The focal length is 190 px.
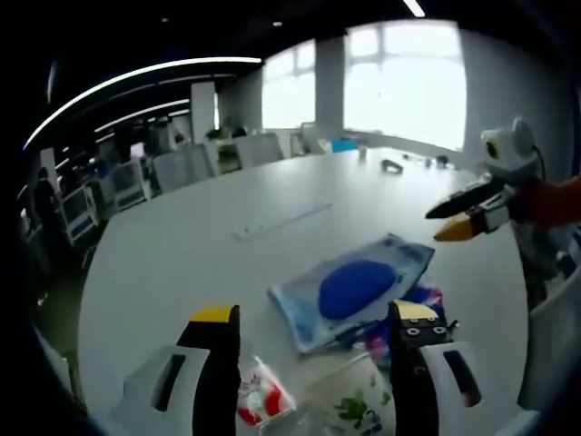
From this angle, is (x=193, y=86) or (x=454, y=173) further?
(x=193, y=86)

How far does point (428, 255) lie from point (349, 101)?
2.85m

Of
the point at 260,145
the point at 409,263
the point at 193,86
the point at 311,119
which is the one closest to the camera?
the point at 409,263

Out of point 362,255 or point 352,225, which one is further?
point 352,225

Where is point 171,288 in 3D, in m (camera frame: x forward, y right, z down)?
(0.256, -0.237, 0.110)

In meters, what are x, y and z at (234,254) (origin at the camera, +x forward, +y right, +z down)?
(0.346, -0.142, 0.058)

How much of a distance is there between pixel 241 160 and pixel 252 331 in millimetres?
1377

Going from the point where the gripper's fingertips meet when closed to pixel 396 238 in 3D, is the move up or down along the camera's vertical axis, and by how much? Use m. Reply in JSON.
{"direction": "up", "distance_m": 0.028}

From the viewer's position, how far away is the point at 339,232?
41.6 centimetres

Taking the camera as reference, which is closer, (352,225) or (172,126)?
(352,225)

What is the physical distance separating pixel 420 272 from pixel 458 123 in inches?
90.77

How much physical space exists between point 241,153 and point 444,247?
1.42 metres

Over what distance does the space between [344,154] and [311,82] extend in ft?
8.09

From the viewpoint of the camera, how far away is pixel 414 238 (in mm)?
387

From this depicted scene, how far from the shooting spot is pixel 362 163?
3.461 ft

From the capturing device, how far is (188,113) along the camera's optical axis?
4114mm

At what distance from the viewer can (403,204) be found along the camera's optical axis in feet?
1.79

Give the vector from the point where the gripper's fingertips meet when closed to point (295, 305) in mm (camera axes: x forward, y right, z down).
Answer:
(106, -15, 53)

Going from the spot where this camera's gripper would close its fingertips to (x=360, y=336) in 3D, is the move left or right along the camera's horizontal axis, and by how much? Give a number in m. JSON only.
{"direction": "right", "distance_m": 0.060}

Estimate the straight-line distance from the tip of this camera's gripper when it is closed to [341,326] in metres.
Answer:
0.11

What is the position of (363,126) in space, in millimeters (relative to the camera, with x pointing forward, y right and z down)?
(2373, 758, -1357)

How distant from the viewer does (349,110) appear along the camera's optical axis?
242.7 centimetres

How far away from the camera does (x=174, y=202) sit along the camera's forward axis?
1.930 ft

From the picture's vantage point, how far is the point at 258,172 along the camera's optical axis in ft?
2.85

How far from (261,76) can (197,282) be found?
4.84 meters

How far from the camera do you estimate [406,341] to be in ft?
0.22

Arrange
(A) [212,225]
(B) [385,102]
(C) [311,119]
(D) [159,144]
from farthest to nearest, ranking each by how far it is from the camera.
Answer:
(C) [311,119] > (B) [385,102] > (D) [159,144] > (A) [212,225]
